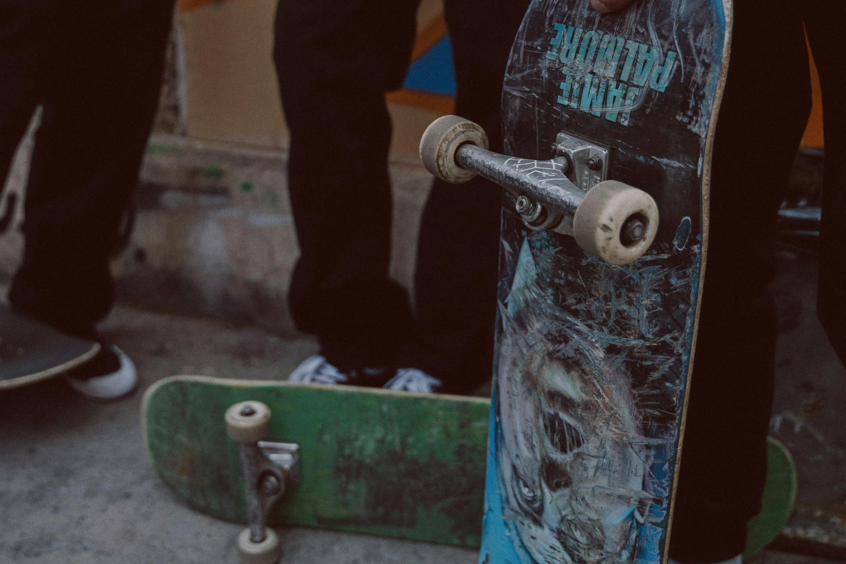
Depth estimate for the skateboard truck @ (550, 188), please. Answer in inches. About 34.9 inches.
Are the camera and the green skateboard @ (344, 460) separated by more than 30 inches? yes
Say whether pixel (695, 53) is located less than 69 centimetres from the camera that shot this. no
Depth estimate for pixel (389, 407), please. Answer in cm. 132.2 centimetres from the camera.
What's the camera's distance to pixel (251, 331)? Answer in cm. Depth: 199.0 centimetres.
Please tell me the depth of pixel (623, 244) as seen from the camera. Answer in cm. It's roughly 83.2 centimetres from the lens.
